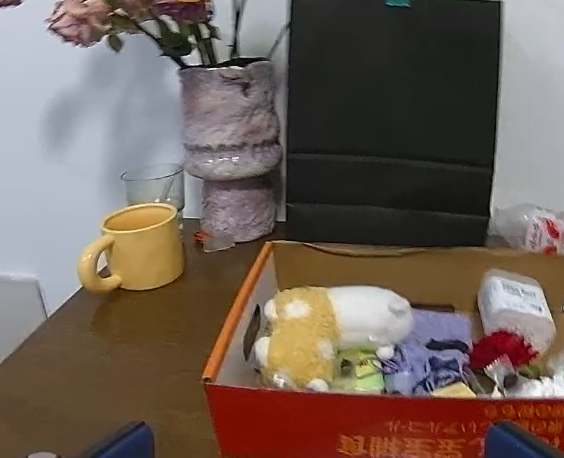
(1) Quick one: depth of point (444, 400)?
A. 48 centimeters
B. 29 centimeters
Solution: B
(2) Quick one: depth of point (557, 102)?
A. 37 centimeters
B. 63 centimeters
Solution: B
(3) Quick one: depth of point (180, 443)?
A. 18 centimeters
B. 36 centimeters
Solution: B
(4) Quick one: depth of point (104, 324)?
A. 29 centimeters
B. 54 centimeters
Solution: B
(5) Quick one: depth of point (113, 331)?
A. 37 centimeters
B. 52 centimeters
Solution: B
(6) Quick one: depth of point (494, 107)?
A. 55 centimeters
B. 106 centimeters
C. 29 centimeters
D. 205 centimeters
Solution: A
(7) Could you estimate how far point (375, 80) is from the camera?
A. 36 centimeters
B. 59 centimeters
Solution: B
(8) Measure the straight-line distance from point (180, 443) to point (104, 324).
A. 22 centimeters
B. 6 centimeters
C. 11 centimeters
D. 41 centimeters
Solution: A
